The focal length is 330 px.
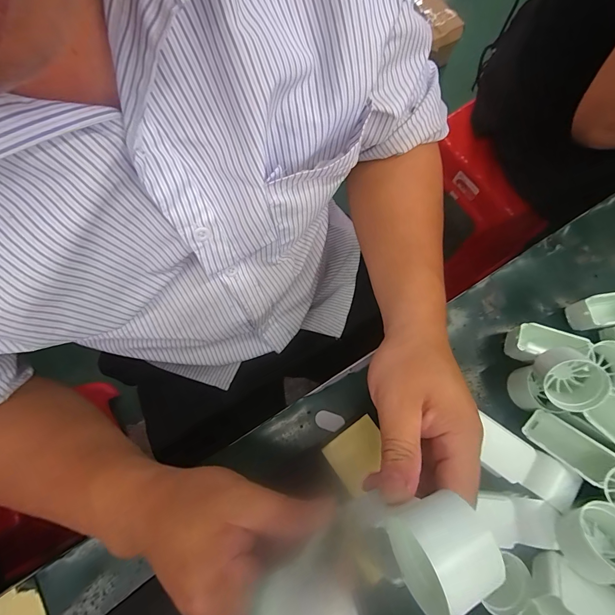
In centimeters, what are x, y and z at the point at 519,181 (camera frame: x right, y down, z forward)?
(39.4, -23.5, 60.9)

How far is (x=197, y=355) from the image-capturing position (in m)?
0.343

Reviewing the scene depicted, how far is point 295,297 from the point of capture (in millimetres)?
362

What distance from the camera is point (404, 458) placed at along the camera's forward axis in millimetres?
189

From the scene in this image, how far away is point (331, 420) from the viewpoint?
0.288m

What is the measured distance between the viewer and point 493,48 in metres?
0.616

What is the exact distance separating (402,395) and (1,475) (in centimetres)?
28.0

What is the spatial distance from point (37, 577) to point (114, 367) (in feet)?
0.987

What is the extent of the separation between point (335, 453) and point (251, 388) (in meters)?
0.365

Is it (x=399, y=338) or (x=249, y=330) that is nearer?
(x=399, y=338)

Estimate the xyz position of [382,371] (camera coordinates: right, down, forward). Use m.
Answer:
(0.049, 0.042, 0.215)

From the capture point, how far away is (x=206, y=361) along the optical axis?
0.356 metres

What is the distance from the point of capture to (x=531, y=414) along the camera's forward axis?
27.1cm

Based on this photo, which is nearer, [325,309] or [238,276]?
[238,276]

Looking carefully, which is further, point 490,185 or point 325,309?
point 490,185

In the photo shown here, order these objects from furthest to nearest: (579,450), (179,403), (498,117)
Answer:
(498,117) > (179,403) > (579,450)

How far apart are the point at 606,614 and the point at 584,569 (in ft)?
0.071

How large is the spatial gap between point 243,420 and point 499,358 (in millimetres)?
438

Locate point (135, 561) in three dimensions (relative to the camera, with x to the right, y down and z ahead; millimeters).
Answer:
(-132, 196, 259)

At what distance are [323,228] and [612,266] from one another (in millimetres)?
292

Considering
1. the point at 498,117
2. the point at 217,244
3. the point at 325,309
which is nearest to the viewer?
the point at 217,244

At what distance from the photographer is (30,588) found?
0.254 metres

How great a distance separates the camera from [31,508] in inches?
9.15
